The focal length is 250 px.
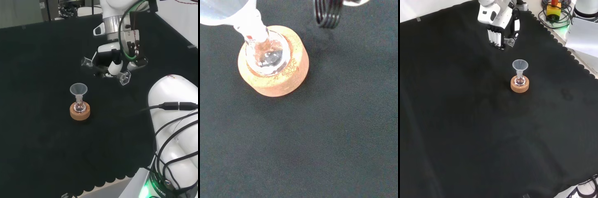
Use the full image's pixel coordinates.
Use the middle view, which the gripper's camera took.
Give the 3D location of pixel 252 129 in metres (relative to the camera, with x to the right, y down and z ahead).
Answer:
(-0.054, 0.036, 0.298)

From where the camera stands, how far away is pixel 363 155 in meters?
0.256

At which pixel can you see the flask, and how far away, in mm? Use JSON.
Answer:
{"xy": [266, 55], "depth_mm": 267}

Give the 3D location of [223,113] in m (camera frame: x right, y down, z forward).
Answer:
(-0.094, 0.018, 0.315)

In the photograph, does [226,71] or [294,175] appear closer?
[294,175]

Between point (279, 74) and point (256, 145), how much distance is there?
0.282 feet

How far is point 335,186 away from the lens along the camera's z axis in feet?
0.830

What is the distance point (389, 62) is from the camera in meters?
0.281

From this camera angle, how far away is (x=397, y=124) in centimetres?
25.7

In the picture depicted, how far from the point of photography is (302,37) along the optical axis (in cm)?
32.3

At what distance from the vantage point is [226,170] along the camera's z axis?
0.947ft

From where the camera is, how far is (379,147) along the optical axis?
0.254m

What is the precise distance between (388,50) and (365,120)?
0.085m

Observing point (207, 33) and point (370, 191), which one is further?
point (207, 33)

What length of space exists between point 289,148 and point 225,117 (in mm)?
93

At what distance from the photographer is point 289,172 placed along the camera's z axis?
269mm

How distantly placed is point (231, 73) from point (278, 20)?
0.316ft

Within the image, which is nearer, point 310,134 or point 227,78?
point 310,134
